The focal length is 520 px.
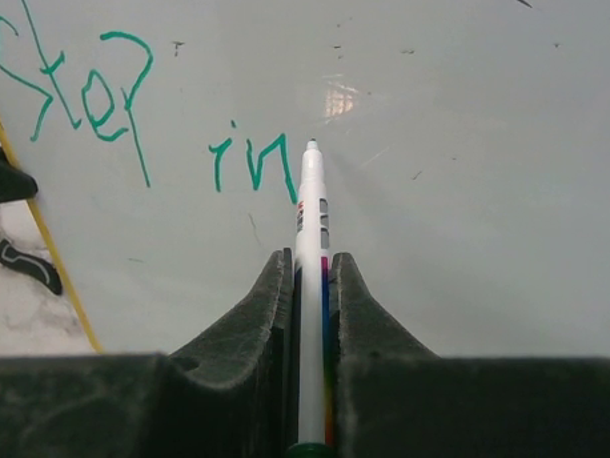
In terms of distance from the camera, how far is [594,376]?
0.110ft

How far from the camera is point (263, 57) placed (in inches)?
7.85

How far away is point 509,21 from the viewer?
0.156 metres

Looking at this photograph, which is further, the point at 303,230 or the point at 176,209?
the point at 176,209

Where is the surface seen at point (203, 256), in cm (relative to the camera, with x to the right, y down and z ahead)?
(-5.3, 1.4, 27.9)

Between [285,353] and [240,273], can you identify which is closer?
[285,353]

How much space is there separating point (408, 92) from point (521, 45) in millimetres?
41

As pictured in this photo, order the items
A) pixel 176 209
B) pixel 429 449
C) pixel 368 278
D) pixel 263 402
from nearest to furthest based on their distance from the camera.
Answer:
pixel 429 449, pixel 263 402, pixel 368 278, pixel 176 209

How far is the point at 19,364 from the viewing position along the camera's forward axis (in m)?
0.037

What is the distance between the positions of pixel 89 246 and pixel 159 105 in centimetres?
12.2

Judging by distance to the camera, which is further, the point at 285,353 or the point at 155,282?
the point at 155,282

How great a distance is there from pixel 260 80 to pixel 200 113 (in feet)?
0.118

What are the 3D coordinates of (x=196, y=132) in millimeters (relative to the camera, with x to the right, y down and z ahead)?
(-48, -43, 234)

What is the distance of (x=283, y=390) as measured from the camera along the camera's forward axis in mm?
96

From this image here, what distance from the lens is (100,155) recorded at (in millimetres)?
268

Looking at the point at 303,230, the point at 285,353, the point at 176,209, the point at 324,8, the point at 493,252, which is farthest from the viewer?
the point at 176,209

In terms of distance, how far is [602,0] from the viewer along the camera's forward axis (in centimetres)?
14.2

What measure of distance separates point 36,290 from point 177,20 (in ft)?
1.161

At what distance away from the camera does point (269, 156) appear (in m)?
0.224

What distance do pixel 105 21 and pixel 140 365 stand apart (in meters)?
0.218

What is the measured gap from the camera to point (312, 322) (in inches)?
4.60

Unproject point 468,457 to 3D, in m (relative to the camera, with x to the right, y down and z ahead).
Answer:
(0.010, 0.014, 0.031)

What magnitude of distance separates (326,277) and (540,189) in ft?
0.309
